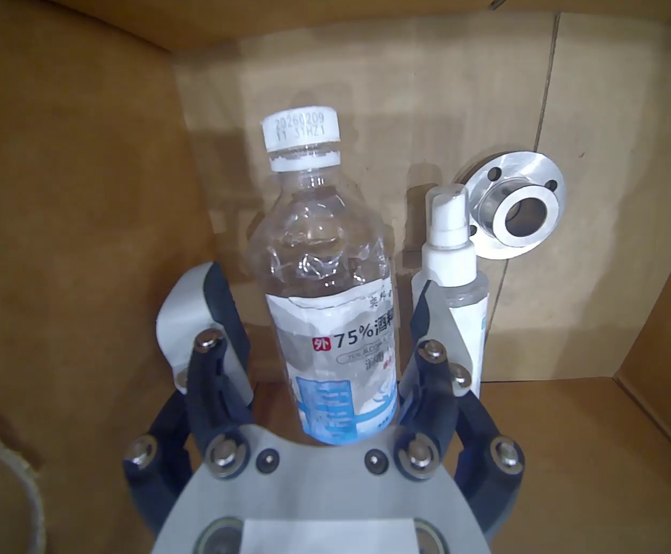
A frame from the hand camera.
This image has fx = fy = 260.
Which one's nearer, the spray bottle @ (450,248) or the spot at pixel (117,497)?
The spot at pixel (117,497)
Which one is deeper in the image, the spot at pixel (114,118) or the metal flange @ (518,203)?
The metal flange @ (518,203)
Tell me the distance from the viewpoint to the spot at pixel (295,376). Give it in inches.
Approx. 4.3 in
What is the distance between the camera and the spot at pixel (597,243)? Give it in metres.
Approx. 0.143 m
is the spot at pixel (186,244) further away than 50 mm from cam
Yes
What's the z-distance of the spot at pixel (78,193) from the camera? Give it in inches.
Approx. 2.7 in
